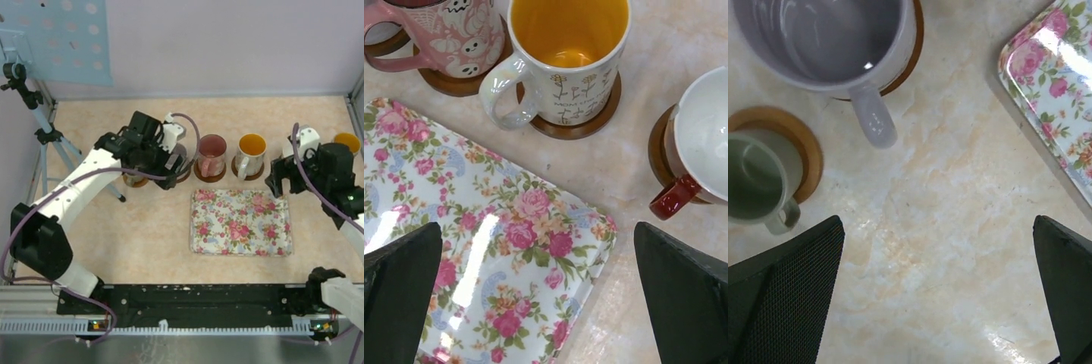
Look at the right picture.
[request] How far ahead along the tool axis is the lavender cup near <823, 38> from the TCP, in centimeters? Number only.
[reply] 16
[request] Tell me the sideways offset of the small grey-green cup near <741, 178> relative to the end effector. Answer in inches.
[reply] left 6
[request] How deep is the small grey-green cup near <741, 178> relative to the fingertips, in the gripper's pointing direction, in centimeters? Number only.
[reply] 9
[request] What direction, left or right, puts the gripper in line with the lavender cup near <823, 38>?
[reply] left
